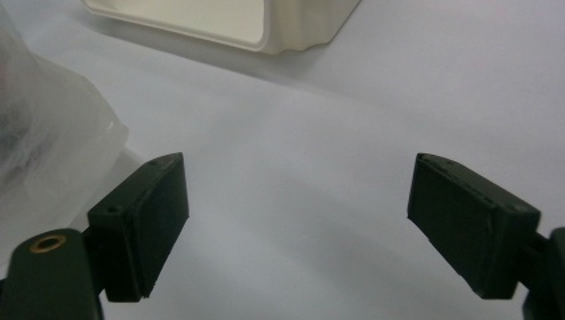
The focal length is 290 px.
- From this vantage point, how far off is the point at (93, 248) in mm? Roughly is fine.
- About 65 mm.
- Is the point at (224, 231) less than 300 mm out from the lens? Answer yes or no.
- Yes.
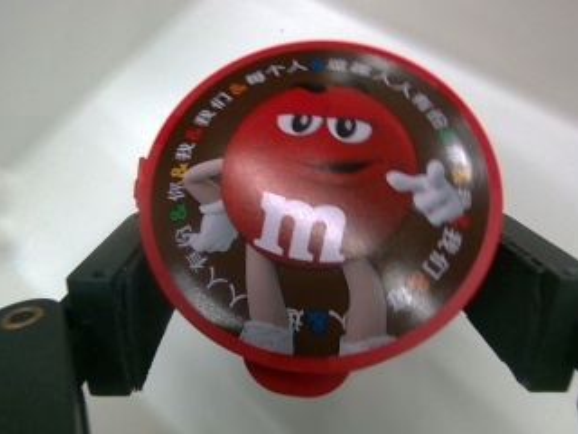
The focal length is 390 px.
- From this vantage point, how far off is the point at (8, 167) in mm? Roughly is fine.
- About 163 mm.
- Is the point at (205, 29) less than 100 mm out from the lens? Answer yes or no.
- No.
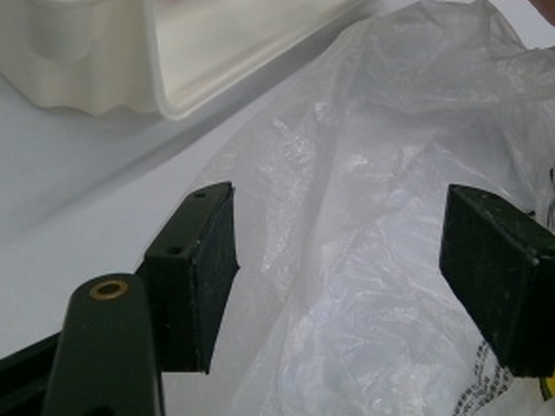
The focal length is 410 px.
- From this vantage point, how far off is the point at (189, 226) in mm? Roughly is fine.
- About 82 mm.
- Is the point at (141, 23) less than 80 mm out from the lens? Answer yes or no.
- No.
